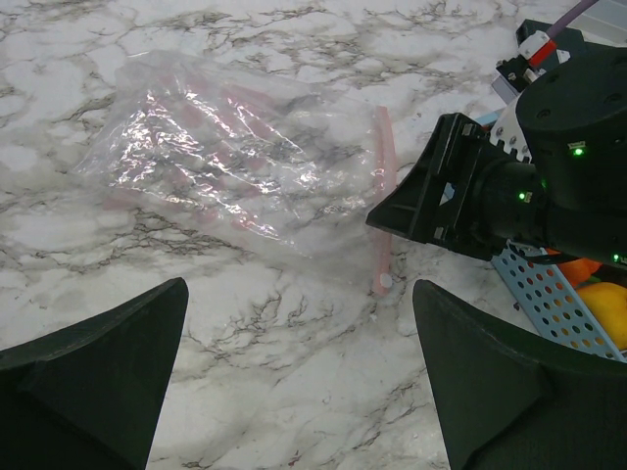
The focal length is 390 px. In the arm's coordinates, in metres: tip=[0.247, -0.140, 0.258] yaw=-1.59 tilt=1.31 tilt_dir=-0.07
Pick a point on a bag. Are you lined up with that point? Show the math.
Bag: at (284, 186)
Spot straight below the gripper: (266, 364)
Gap right in the image ≈ 0.011 m
Gap up in the image ≈ 0.197 m
Image right, in the arm's axes = (cos(yaw), sin(yaw)) = (cos(-1.59), sin(-1.59)) = (-0.019, -1.000)
Image up, in the arm's axes = (-sin(yaw), cos(yaw)) = (1.000, -0.019)
Move = gap right * image right + gap up * image up = 0.011 * (-0.019, -1.000) + 0.197 * (1.000, -0.019) = (0.197, -0.015) m
New position = tip + move = (0.247, -0.140) + (0.197, -0.015) = (0.444, -0.155) m
Length of the move = sqrt(0.197^2 + (-0.015)^2) = 0.198 m
Lined up (within 0.02 m)? 0.198 >= 0.02, so no
